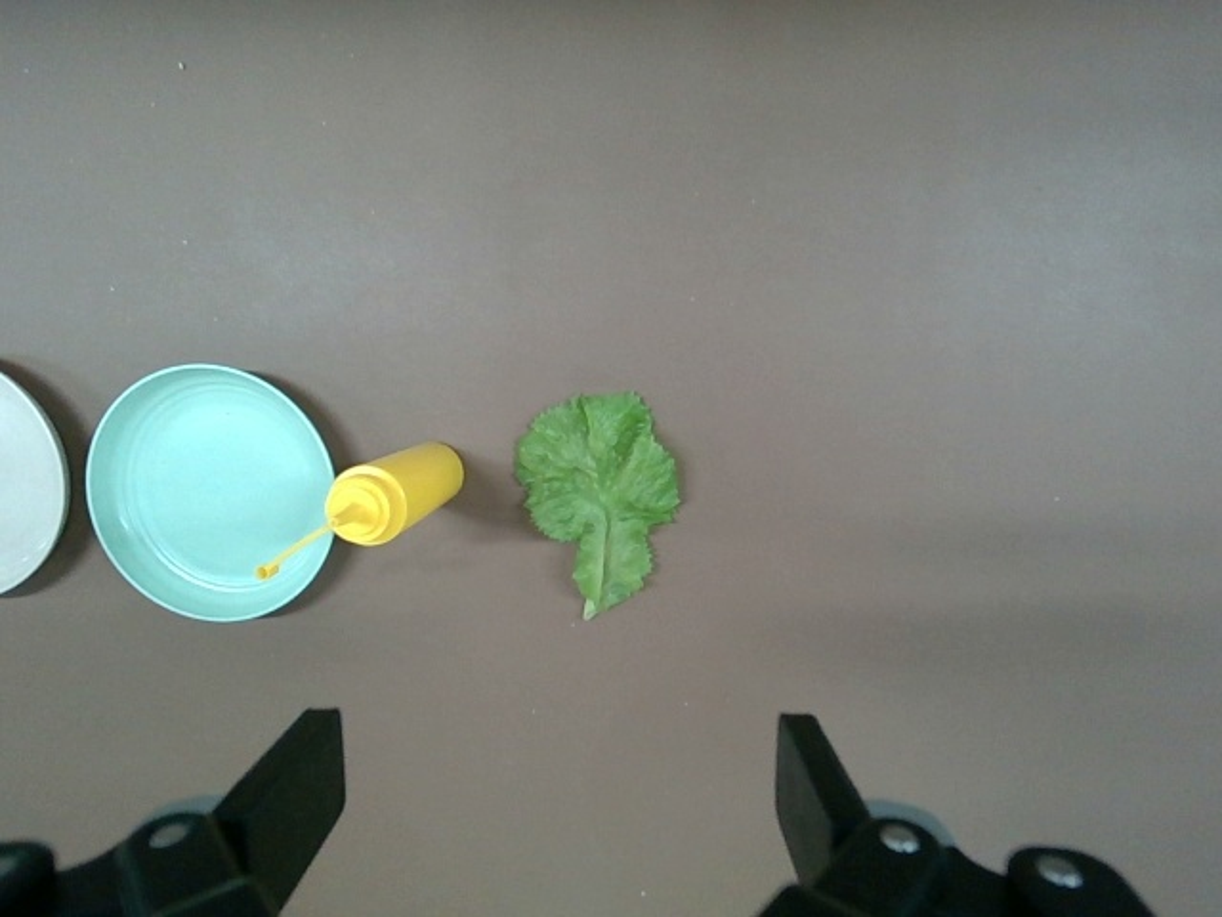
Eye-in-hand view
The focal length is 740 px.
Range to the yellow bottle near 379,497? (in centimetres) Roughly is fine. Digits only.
42
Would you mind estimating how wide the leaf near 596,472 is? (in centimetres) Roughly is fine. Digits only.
11
